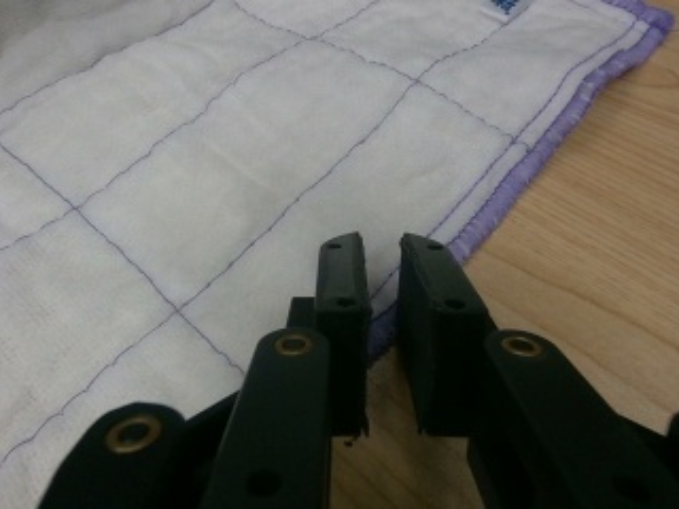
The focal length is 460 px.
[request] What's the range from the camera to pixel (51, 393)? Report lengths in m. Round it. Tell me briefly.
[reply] From the lens, pixel (51, 393) is about 0.10 m away.
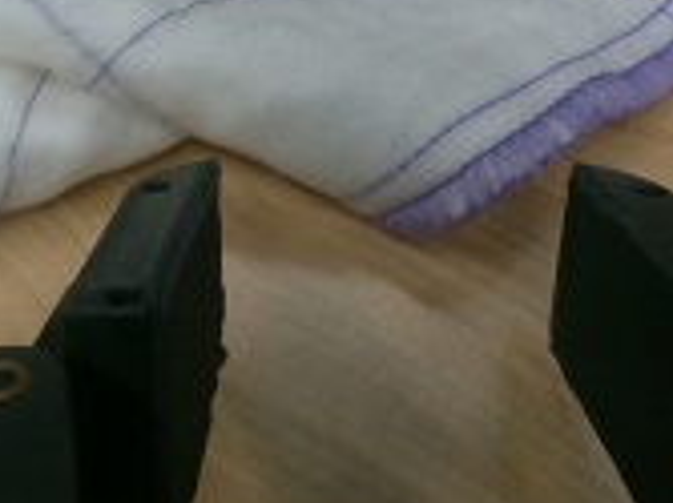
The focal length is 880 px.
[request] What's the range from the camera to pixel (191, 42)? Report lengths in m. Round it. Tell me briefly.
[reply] From the lens, pixel (191, 42) is about 0.12 m away.
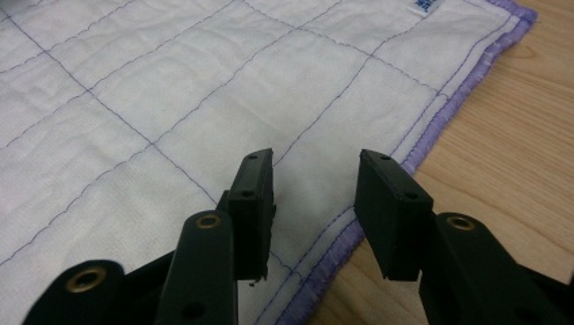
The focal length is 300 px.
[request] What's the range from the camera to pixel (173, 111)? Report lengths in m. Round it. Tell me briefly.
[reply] From the lens, pixel (173, 111) is about 0.13 m away.
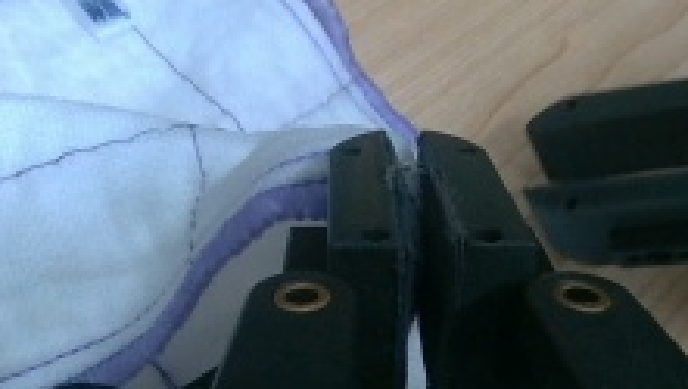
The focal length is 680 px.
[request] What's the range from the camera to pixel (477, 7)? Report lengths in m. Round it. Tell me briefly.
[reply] From the lens, pixel (477, 7) is about 0.22 m away.
